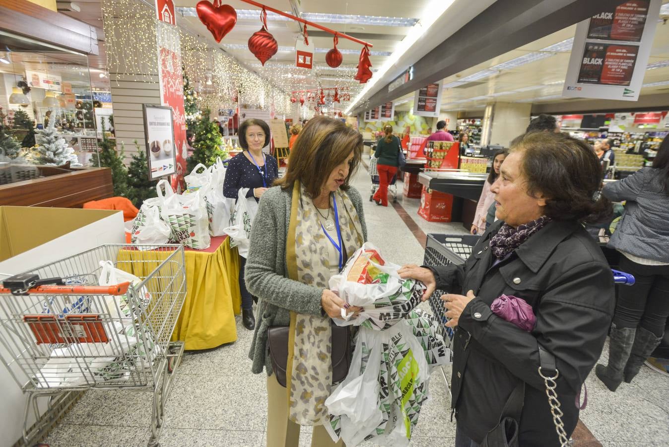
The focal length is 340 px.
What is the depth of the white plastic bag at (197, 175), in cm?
347.7
